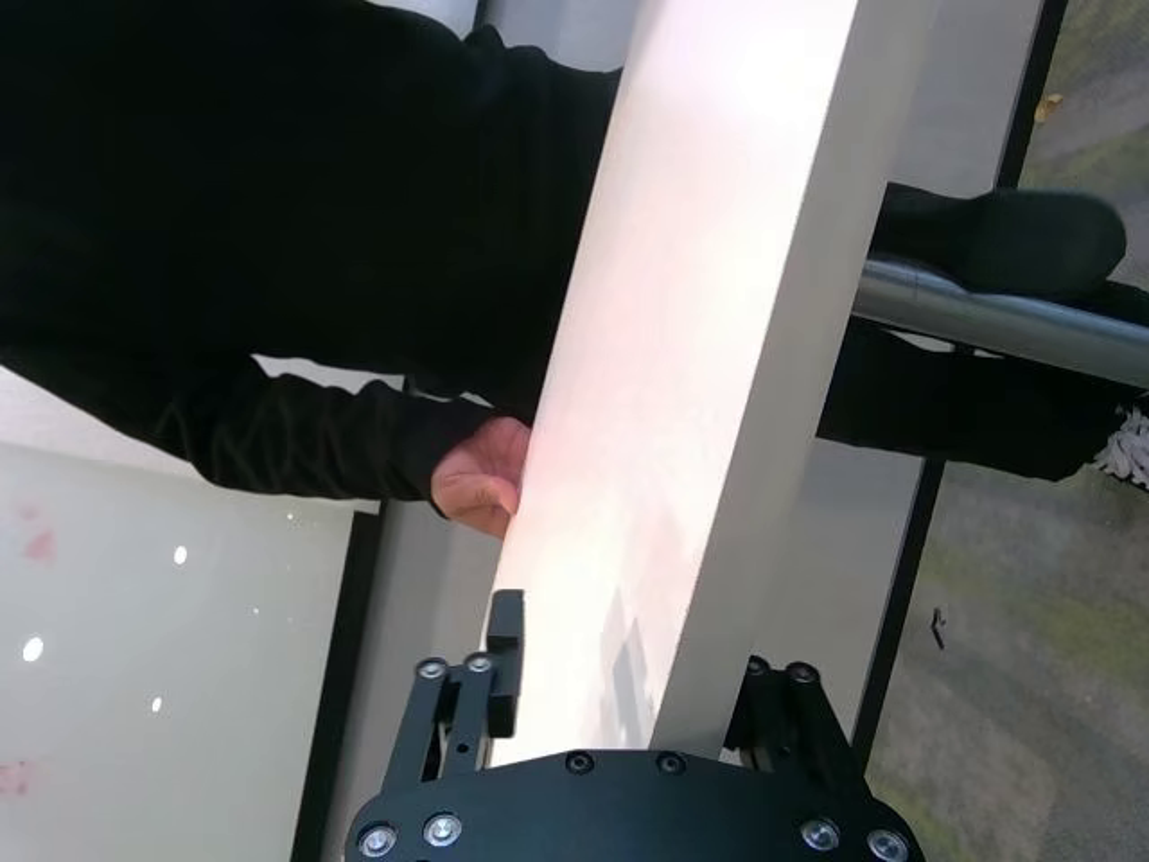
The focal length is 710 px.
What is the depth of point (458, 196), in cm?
63.1
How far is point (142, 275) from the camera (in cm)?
58.1
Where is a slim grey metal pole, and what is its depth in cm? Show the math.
Pixel: (900, 295)
Endpoints: (999, 352), (1013, 296)
Span in the image = sqrt((1013 - 999)**2 + (352 - 296)**2) = 58 px
Actual span ~ 2.7 cm
Distance = focal length * actual span / span in the image = 710 * 2.7 / 58 = 33.1 cm
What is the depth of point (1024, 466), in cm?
87.1
